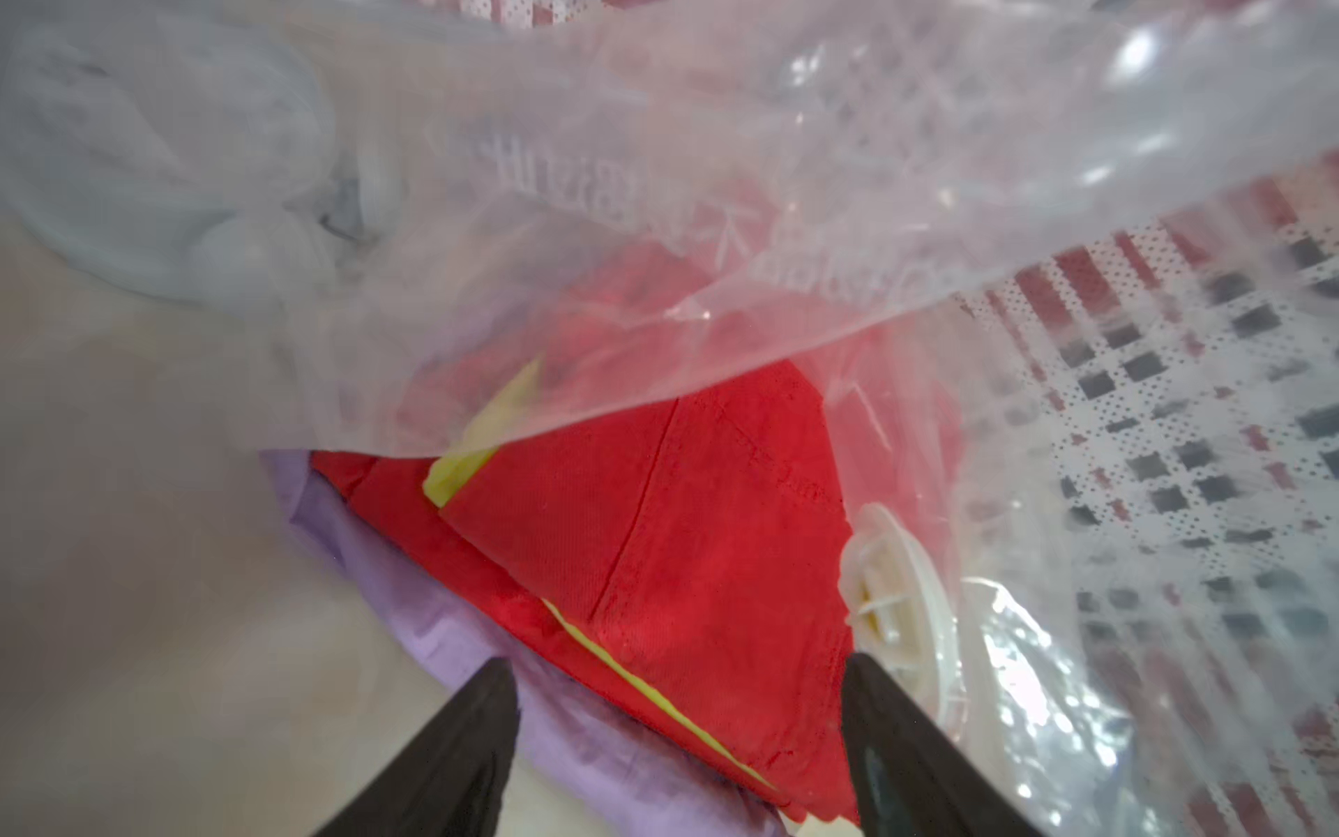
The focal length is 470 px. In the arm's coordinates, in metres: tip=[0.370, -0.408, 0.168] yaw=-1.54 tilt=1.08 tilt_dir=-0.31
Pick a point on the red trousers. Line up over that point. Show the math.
Red trousers: at (689, 508)
Where the gripper would land: (495, 691)
Offset right in the image ≈ 0.054 m
Offset up in the image ≈ 0.065 m
Image right, in the arm's axes = (cos(yaw), sin(yaw)) = (cos(-1.54), sin(-1.54)) = (0.031, -1.000)
Image up, in the arm's axes = (-sin(yaw), cos(yaw)) = (1.000, 0.031)
Move = offset right × image right + offset up × image up = 0.054 × (0.031, -1.000) + 0.065 × (1.000, 0.031) = (0.067, -0.052) m
New position = tip + move = (0.370, -0.408) + (0.067, -0.052) = (0.437, -0.460) m
Distance to move = √(0.067² + (-0.052)²) = 0.085 m
Lined up to begin with (within 0.02 m)? 0.085 ≥ 0.02, so no
